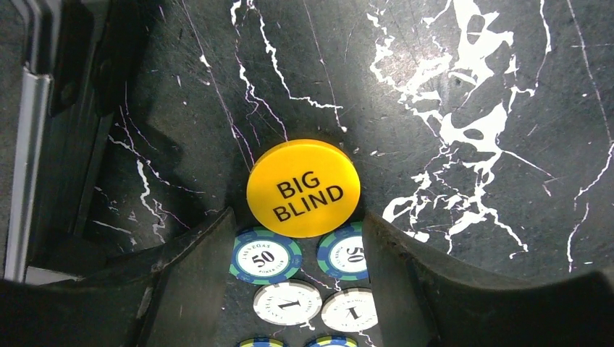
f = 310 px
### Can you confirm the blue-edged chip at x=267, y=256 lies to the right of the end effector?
No.

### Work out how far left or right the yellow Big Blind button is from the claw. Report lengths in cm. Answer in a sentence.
The lateral offset of the yellow Big Blind button from the gripper fingertips is 0.3cm to the right.

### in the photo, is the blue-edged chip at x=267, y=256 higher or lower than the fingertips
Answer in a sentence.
The blue-edged chip at x=267, y=256 is lower in the photo.

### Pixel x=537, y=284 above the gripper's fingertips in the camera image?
No.

